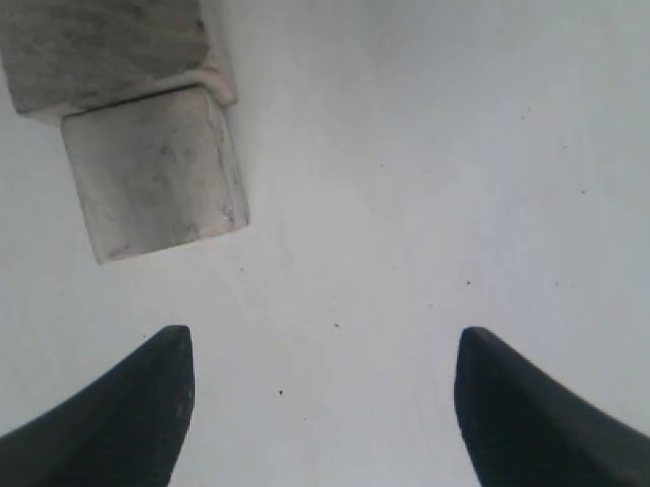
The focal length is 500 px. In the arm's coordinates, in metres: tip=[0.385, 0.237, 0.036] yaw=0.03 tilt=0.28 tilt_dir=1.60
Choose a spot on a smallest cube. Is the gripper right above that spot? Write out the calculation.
Smallest cube: at (156, 170)
Where the gripper would land: (319, 300)
Error right in the picture ≈ -0.043 m
Error up in the picture ≈ 0.043 m
Picture right, in the arm's axes = (cos(yaw), sin(yaw)) = (cos(0.03), sin(0.03)) = (1.000, 0.030)
Picture up, in the arm's axes = (-sin(yaw), cos(yaw)) = (-0.030, 1.000)
Move = error right × picture right + error up × picture up = -0.043 × (1.000, 0.030) + 0.043 × (-0.030, 1.000) = (-0.044, 0.042) m
Target = tip + move = (0.385, 0.237) + (-0.044, 0.042) = (0.341, 0.279) m
Distance to move = √((-0.044)² + 0.042²) = 0.061 m
Lined up (within 0.02 m)? 0.061 ≥ 0.02, so no
